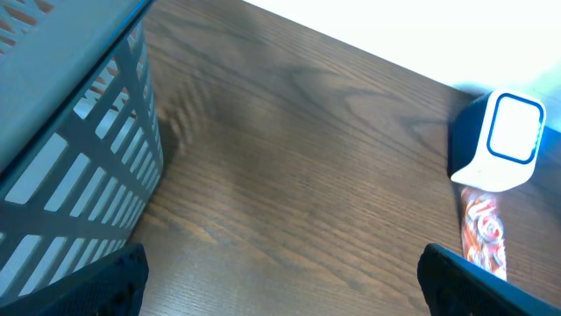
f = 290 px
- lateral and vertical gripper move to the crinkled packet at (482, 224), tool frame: Right: 28.7 cm, down: 19.0 cm.
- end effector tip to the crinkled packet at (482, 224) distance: 42.6 cm.
